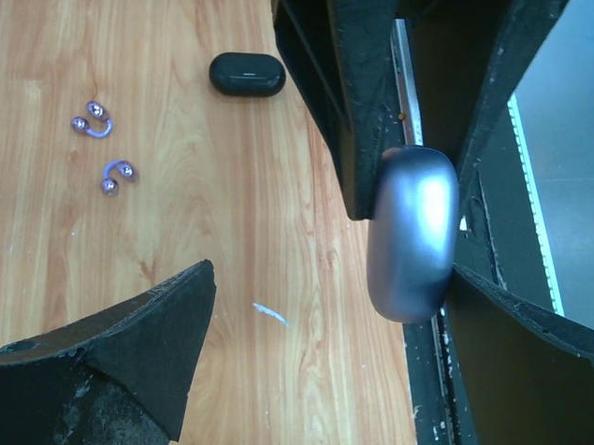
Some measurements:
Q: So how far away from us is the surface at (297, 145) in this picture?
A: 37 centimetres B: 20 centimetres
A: A
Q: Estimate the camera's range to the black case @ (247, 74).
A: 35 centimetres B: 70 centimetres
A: A
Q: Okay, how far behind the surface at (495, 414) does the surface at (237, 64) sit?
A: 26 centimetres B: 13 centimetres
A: A
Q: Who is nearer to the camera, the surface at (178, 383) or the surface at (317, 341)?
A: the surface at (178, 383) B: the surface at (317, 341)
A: A
